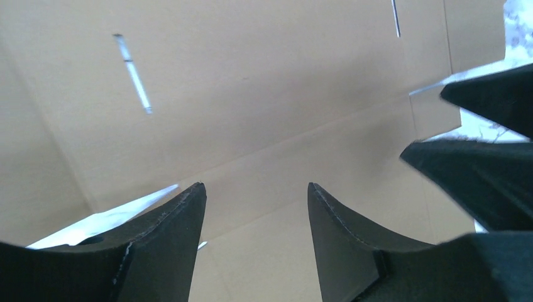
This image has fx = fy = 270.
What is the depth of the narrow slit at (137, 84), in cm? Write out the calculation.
Actual size: about 6.1 cm
Edge pixels: (117, 34), (149, 113)
Size in pixels = sqrt((149 - 117)^2 + (113 - 34)^2) = 85 px
Distance from the camera = focal length * actual size / size in pixels = 270 * 6.1 / 85 = 19.4 cm
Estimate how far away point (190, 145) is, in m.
0.227
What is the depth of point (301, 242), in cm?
27.6
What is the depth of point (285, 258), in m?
0.273
